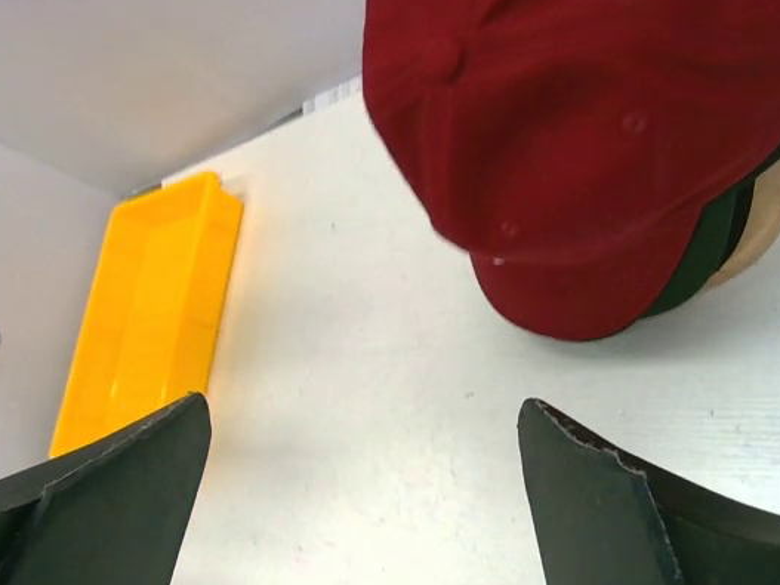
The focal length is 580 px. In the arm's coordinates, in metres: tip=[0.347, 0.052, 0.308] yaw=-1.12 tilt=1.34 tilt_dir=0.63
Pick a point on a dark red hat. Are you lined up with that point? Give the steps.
Dark red hat: pixel (561, 122)
Going straight down, the gripper lands at: (659, 512)
Error right in the picture ≈ 0.042 m, after correcting for the viewing angle (in raw pixels, the point is left of the landing spot)
Error up in the picture ≈ 0.120 m
Picture right, in the arm's axes = (cos(yaw), sin(yaw)) = (cos(-1.12), sin(-1.12)) = (0.436, -0.900)
Picture up, in the arm's axes = (-sin(yaw), cos(yaw)) = (0.900, 0.436)
Move = error right × picture right + error up × picture up = 0.042 × (0.436, -0.900) + 0.120 × (0.900, 0.436) = (0.126, 0.015) m
Target = tip + move = (0.347, 0.052) + (0.126, 0.015) = (0.473, 0.067) m
Length of the move = √(0.126² + 0.015²) = 0.127 m
Lined up (within 0.02 m)? 0.127 ≥ 0.02, so no
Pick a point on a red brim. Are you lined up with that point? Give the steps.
Red brim: pixel (582, 301)
Going straight down, the gripper lands at: (659, 512)
Error right in the picture ≈ -0.005 m
Error up in the picture ≈ 0.117 m
Picture right, in the arm's axes = (cos(yaw), sin(yaw)) = (cos(-1.12), sin(-1.12)) = (0.436, -0.900)
Picture up, in the arm's axes = (-sin(yaw), cos(yaw)) = (0.900, 0.436)
Move = error right × picture right + error up × picture up = -0.005 × (0.436, -0.900) + 0.117 × (0.900, 0.436) = (0.103, 0.056) m
Target = tip + move = (0.347, 0.052) + (0.103, 0.056) = (0.450, 0.108) m
Length of the move = √(0.103² + 0.056²) = 0.117 m
Lined up (within 0.02 m)? 0.117 ≥ 0.02, so no
